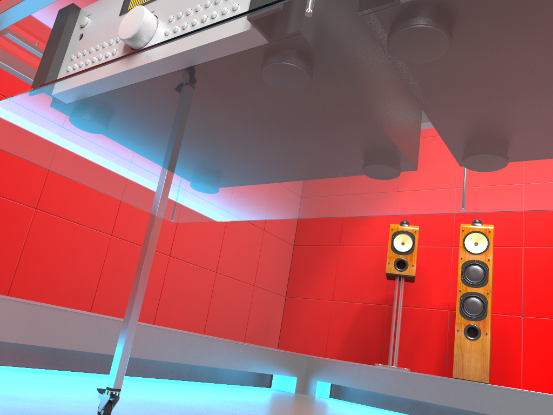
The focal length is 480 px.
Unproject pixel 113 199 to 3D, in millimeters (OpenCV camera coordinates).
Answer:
(-1022, -49, 3007)

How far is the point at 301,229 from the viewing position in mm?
4657

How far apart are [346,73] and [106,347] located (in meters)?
1.87

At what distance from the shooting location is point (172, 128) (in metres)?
0.66

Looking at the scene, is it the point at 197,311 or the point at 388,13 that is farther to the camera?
the point at 197,311

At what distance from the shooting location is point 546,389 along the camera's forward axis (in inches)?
123

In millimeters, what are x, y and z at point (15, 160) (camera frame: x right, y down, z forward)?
(-1375, -249, 2526)

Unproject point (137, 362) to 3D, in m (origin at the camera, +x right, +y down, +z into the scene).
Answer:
(-0.69, 0.77, 2.38)

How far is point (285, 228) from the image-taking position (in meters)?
4.55

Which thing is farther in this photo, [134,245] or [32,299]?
[134,245]

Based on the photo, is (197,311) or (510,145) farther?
(197,311)

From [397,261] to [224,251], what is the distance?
135 cm

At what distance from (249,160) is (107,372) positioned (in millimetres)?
1890

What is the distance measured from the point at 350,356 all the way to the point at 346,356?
0.11 feet

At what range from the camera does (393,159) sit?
2.08ft

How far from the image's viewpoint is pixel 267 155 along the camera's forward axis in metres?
0.69

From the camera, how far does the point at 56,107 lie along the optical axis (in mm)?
654

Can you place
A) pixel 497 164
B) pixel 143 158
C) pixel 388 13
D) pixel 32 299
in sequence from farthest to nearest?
pixel 32 299
pixel 143 158
pixel 497 164
pixel 388 13

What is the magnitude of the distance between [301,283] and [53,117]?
389cm

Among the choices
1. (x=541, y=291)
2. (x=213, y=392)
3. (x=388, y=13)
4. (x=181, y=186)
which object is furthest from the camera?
(x=541, y=291)

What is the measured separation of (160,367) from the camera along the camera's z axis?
2493 millimetres

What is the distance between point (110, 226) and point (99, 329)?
3.62ft

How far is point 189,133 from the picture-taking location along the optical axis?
2.17 feet
